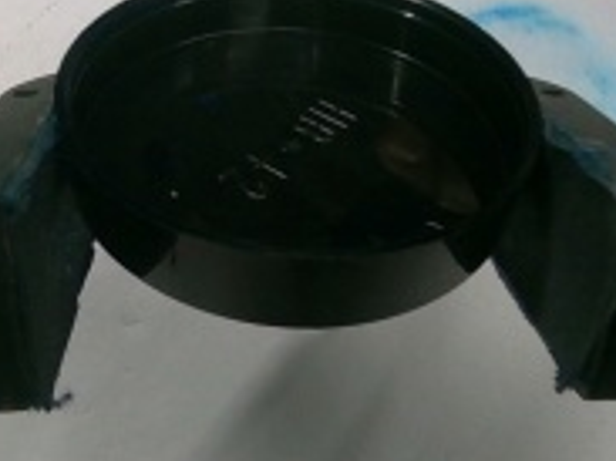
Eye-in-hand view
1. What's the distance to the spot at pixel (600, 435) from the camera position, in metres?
about 0.13 m
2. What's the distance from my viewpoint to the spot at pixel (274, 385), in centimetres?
about 14 cm
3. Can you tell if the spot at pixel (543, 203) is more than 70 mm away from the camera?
yes
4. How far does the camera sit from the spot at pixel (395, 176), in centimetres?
about 10 cm
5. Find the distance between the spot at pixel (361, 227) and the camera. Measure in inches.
about 4 in
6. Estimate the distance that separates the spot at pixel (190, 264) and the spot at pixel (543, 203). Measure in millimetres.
about 45 mm
